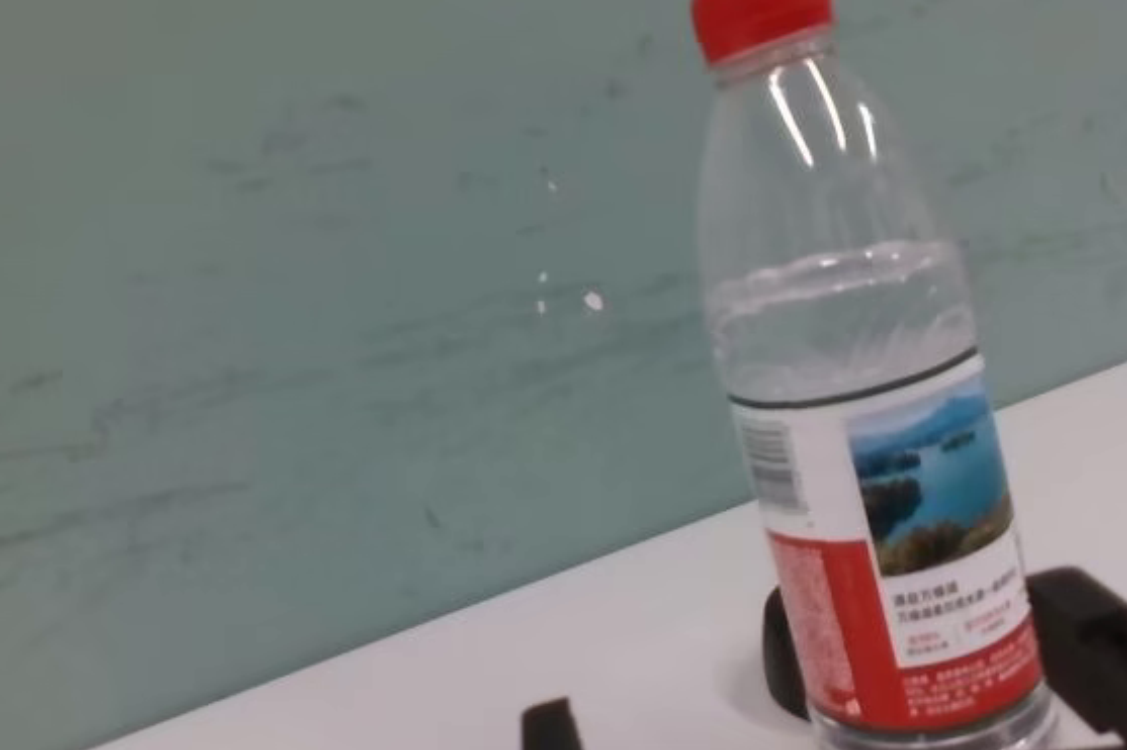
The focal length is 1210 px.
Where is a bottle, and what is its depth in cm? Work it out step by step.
Pixel: (832, 277)
Edge pixels: (728, 388), (974, 339)
Size in the image = √((974 − 728)² + (388 − 339)²) = 251 px
Physical size ≈ 5.9 cm
Depth = focal length × physical size / size in the image = 1210 × 5.9 / 251 = 28.4 cm
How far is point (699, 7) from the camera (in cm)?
29.1
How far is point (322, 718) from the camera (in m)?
0.507
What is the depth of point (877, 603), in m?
0.298
